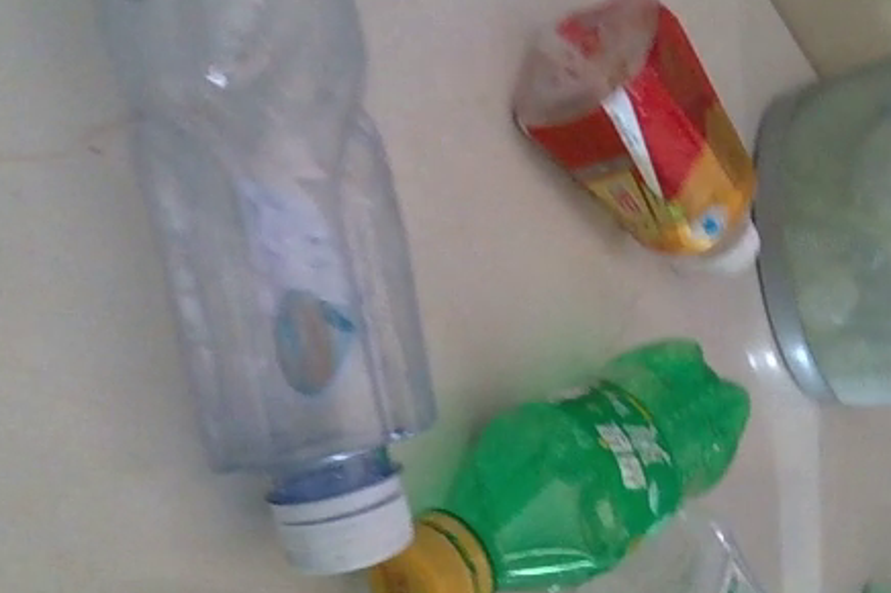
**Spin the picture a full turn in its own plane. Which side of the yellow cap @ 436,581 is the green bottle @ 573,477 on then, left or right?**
Right.

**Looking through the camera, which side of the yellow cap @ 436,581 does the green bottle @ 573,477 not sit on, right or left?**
Left.

